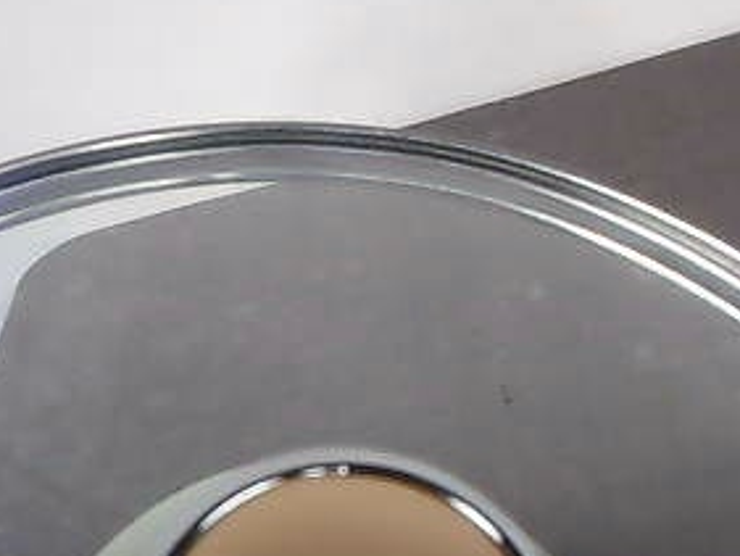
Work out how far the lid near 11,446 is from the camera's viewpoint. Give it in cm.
It's roughly 73.2 cm from the lens.

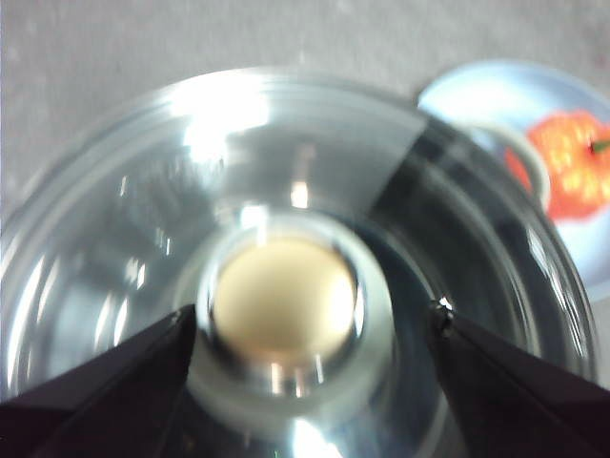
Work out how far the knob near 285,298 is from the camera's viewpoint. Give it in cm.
It's roughly 11.4 cm from the lens.

